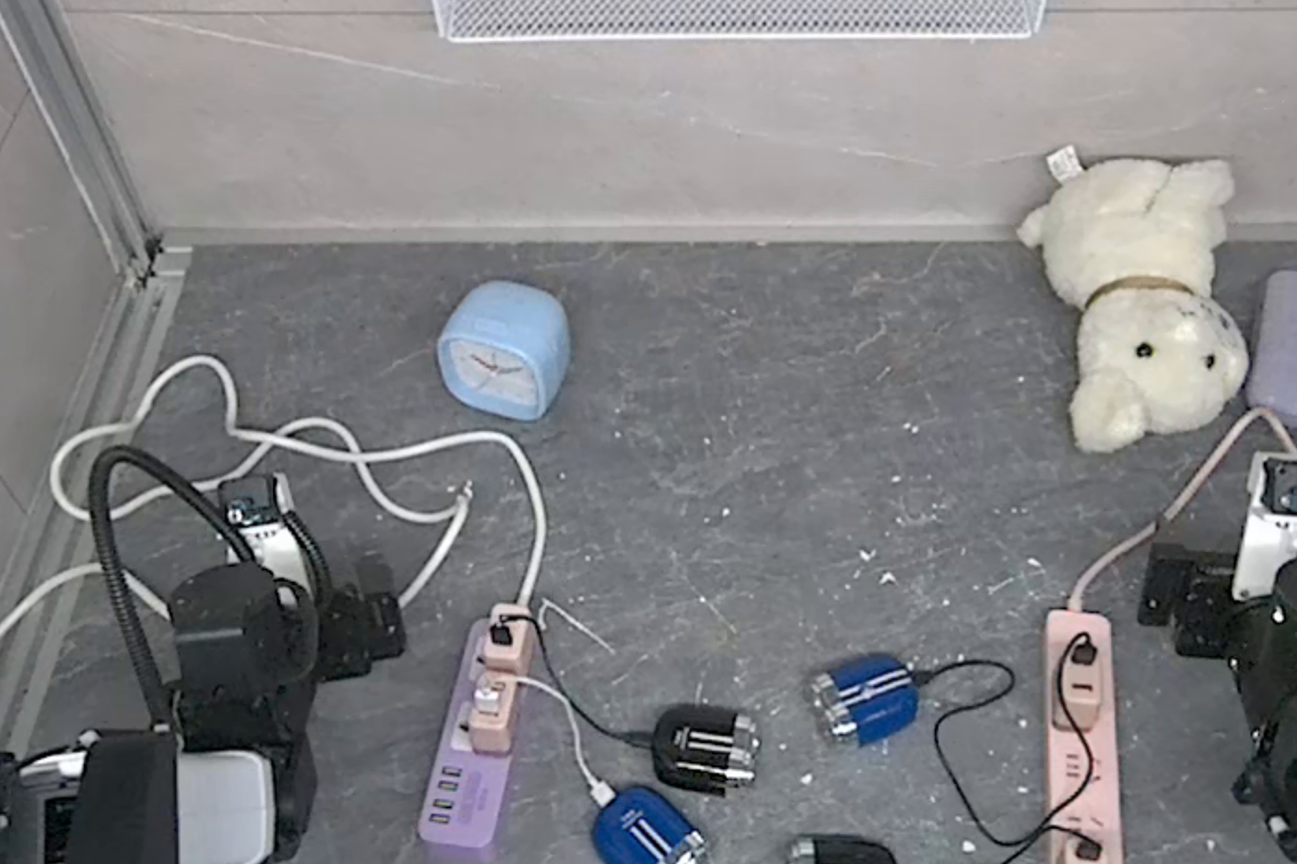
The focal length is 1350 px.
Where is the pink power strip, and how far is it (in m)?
(1078, 680), 0.876 m
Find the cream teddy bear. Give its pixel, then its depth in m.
(1132, 238), 1.110 m
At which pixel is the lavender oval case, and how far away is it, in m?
(1296, 316), 1.140 m
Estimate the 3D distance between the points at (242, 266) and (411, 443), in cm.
27.0
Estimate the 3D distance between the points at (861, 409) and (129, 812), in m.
0.718
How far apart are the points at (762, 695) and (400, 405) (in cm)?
39.0
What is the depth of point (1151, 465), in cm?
107.7
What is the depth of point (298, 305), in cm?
119.2
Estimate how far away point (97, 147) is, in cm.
116.8
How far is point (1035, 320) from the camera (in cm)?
117.1
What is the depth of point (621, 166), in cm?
121.7
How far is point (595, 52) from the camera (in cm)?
111.1
